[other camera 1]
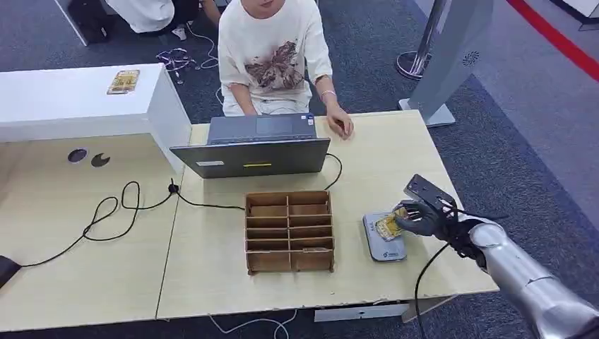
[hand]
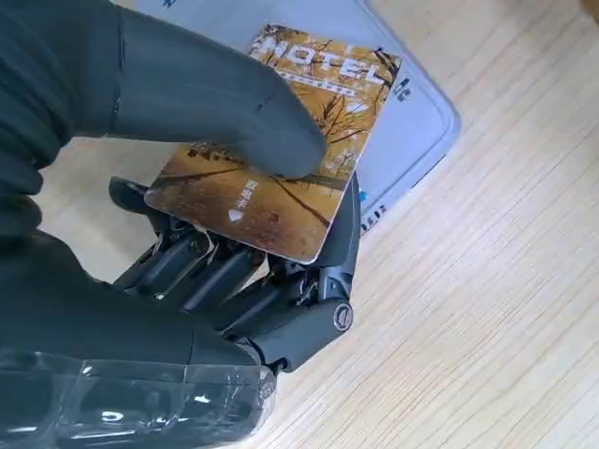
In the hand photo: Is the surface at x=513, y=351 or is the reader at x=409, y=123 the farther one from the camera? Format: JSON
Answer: {"estimate": "surface at x=513, y=351"}
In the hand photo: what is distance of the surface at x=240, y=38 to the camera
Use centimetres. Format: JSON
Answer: {"estimate_cm": 15.9}
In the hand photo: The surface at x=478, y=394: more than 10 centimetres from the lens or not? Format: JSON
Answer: {"estimate": true}
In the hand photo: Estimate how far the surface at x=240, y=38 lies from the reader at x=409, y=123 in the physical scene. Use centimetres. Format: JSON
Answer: {"estimate_cm": 7.6}
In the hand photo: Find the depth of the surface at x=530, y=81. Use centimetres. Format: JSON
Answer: {"estimate_cm": 19.8}
